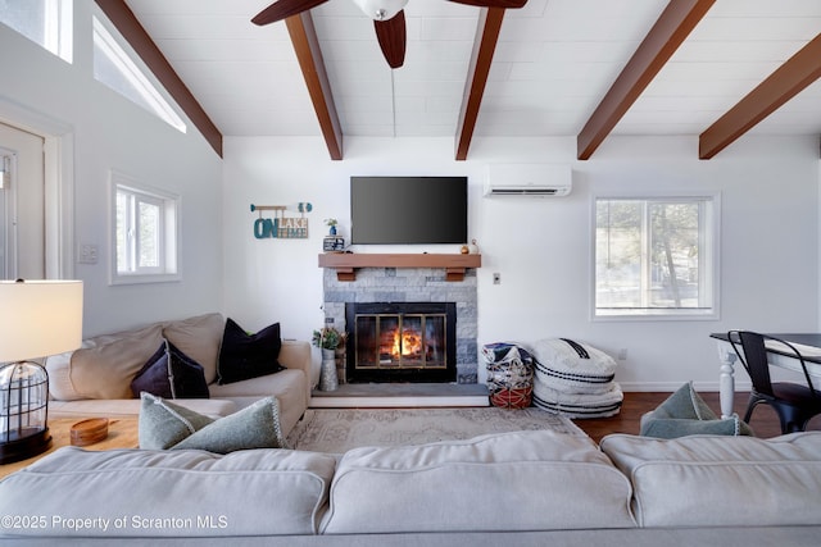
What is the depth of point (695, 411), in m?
1.110
